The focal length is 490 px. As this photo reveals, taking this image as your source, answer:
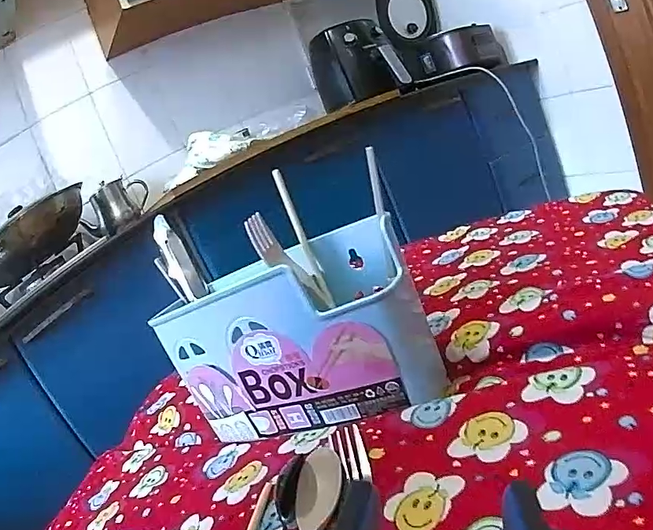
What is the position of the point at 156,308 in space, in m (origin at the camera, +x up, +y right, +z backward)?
(-0.067, -0.317, -0.859)

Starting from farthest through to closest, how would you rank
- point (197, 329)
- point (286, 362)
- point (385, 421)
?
point (197, 329) > point (286, 362) > point (385, 421)

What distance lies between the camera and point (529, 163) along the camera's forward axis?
56.78 inches

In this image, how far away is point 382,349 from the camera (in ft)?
0.92

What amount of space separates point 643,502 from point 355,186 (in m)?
1.00

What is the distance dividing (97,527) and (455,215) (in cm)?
113.6

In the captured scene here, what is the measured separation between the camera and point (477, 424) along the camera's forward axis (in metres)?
0.23

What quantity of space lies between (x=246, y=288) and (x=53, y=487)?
0.73 m

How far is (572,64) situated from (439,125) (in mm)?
566

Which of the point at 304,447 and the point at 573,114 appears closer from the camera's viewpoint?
the point at 304,447

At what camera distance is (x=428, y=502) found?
0.20 metres

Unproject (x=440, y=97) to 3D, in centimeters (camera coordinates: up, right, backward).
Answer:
(46.7, 28.4, -123.8)

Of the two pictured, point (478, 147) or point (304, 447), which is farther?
point (478, 147)

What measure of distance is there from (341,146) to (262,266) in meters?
0.76

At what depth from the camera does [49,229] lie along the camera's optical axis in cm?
90.9

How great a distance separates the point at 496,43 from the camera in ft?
4.73

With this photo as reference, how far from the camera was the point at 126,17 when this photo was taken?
106.4 centimetres

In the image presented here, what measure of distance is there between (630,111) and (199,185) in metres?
1.23

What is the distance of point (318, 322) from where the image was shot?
0.29 m

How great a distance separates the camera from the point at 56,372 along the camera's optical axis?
0.75m

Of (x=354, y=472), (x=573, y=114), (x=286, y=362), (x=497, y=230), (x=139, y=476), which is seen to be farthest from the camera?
(x=573, y=114)

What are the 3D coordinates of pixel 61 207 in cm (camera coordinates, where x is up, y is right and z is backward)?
(15.0, -57.2, -92.4)

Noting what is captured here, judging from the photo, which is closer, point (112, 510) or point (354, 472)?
point (354, 472)
